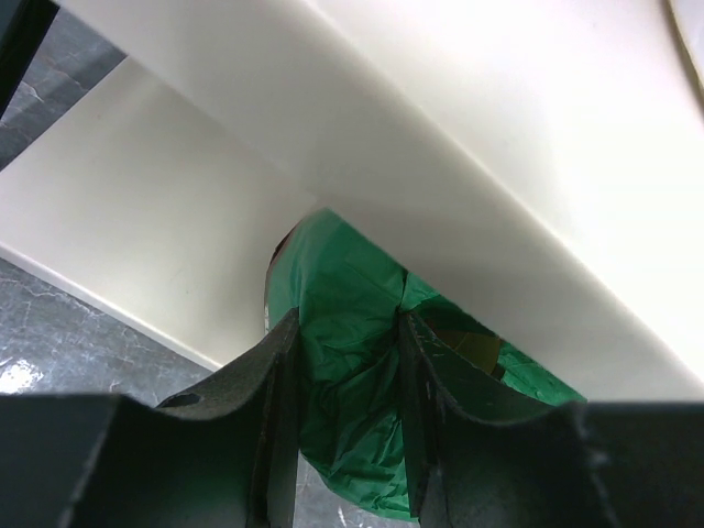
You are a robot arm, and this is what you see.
Operator: Determine whether the point at (336, 364) or the point at (204, 166) is closer to the camera. Use a full sentence.
Robot: Measured from the camera, the closer of the point at (336, 364) and the point at (204, 166) is the point at (336, 364).
Operator: Determine whether the point at (370, 394) or the point at (94, 195) is closer to the camera. Use a full sentence.
Robot: Measured from the camera, the closer of the point at (370, 394) and the point at (94, 195) is the point at (370, 394).
Operator: Determine whether the point at (116, 314) or the point at (315, 314) is closer to the camera. Use a full sentence.
Robot: Measured from the camera, the closer of the point at (116, 314) and the point at (315, 314) is the point at (315, 314).
Operator: Need depth of the point at (202, 146) from the camera. Use a full sentence.
Robot: The z-distance from the camera to the point at (202, 146) is 24.6 cm.
Operator: Could you work out the distance between the point at (204, 166) and the point at (94, 195)? Use a full sentence.
Robot: A straight line from the point at (204, 166) to the point at (94, 195) would be 5.8 cm long.
Operator: What is the distance between the point at (336, 364) and the point at (315, 314), measured point to point? Use a full sentence.
Robot: The estimated distance from the point at (315, 314) to the point at (336, 364) is 1.6 cm.
Operator: What's the straight distance from the point at (370, 394) over to the point at (116, 314)? Use a full sentence.
Robot: The distance of the point at (370, 394) from the point at (116, 314) is about 14.9 cm.
